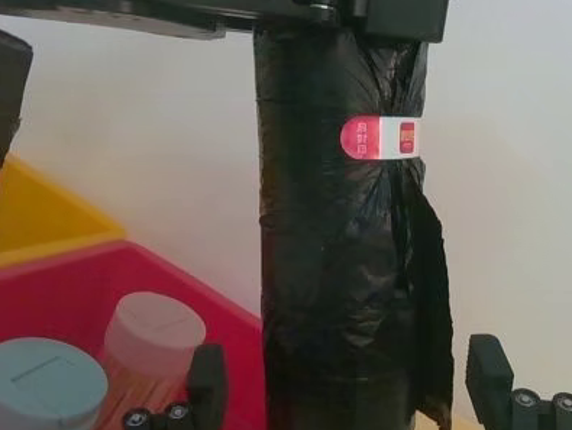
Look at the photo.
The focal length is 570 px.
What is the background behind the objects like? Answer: A plain, pale surface
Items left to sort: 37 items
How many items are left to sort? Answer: 37 items
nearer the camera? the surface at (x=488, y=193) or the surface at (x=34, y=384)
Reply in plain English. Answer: The surface at (x=34, y=384) is closest.
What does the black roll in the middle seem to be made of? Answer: It seems to be made of thin, shiny plastic.
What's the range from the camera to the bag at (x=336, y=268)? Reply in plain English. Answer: I'd estimate 13 centimetres.
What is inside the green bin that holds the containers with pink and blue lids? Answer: The bin is red, not green; it holds the lidded containers.
